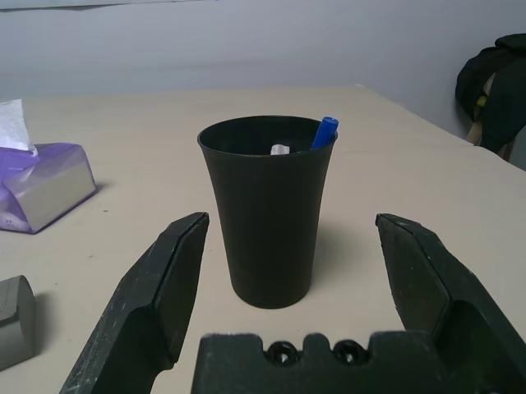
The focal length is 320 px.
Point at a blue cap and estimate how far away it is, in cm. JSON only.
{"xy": [325, 130], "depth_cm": 18.6}
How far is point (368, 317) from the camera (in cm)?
21.1
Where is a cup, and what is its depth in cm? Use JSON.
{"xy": [268, 209], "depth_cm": 18.2}
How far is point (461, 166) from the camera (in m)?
0.429
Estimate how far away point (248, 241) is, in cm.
19.9
